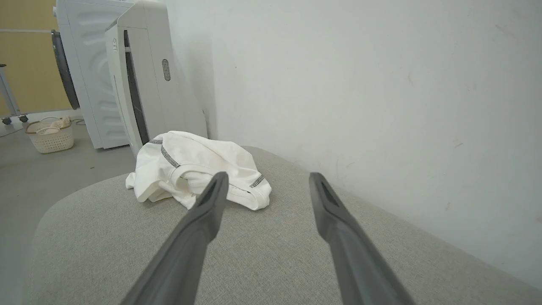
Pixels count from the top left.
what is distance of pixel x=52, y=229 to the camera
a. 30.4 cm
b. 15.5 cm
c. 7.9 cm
a
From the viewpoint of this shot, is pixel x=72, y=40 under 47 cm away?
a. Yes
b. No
b
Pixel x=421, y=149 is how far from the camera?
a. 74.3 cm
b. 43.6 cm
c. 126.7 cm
b
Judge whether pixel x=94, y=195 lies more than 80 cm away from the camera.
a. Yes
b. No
b
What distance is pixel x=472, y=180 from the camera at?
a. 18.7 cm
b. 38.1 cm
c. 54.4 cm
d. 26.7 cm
b
